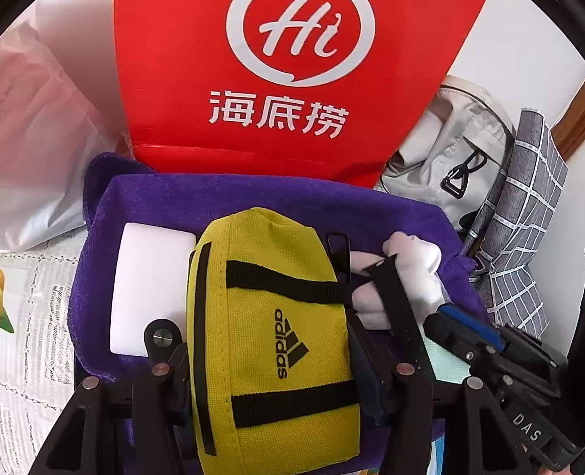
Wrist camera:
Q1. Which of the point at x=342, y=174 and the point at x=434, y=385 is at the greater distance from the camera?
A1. point at x=342, y=174

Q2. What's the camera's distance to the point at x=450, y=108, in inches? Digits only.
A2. 7.2

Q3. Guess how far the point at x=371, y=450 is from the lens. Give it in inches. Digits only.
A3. 4.4

